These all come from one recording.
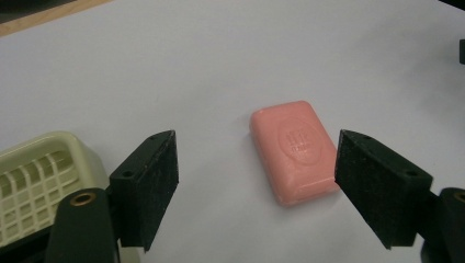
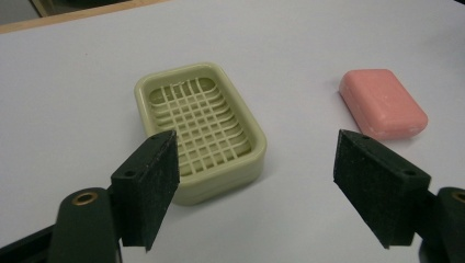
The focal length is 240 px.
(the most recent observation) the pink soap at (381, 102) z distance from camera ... 221 mm
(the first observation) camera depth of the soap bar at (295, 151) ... 171 mm
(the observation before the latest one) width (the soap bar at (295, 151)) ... 54 mm
